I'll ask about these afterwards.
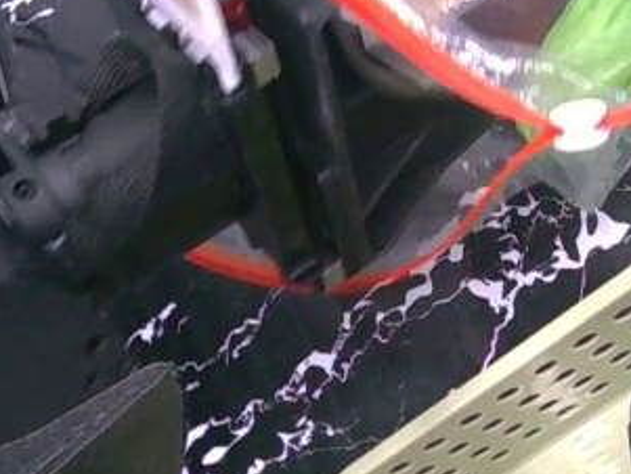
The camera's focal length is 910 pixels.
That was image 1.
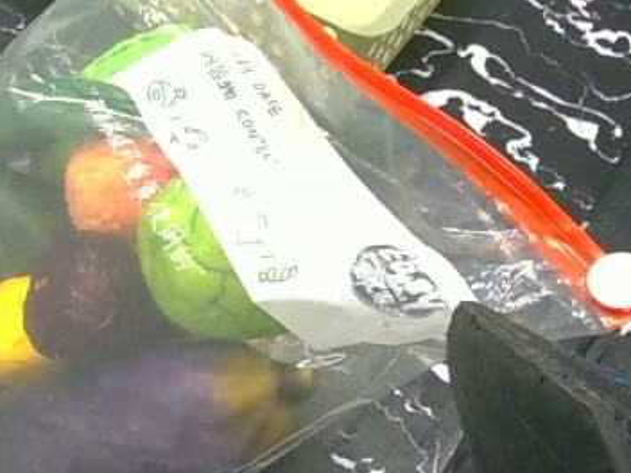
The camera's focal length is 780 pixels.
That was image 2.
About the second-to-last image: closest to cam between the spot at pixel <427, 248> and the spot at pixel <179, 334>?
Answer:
The spot at pixel <427, 248>.
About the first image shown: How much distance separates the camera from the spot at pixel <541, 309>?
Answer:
35.0cm.
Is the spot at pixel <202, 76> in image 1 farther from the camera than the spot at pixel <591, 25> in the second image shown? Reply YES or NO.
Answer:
NO.
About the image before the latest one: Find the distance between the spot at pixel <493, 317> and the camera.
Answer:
36.2cm.
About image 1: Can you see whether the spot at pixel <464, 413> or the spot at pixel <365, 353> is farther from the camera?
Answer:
The spot at pixel <365, 353>.
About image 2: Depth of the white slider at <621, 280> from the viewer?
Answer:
20.1cm.
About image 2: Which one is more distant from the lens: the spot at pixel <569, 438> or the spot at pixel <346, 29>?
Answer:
The spot at pixel <346, 29>.
